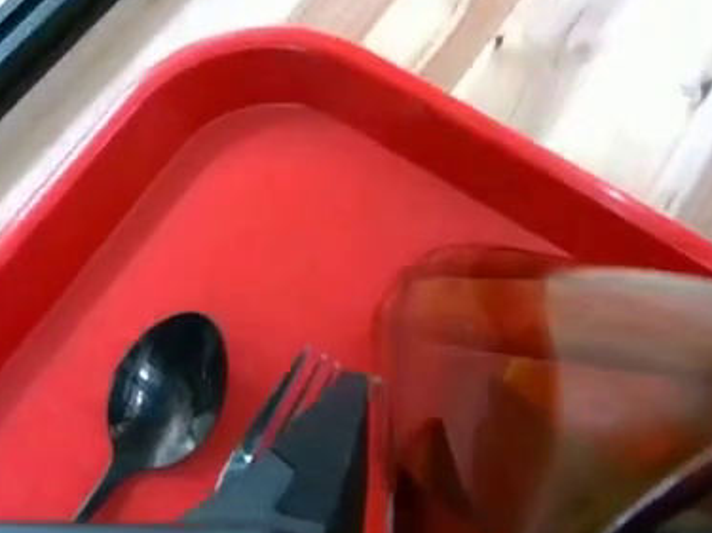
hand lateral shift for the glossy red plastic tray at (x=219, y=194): 6.3 cm left
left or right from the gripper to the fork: left
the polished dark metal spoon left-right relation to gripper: left
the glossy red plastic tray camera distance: 23.7 cm
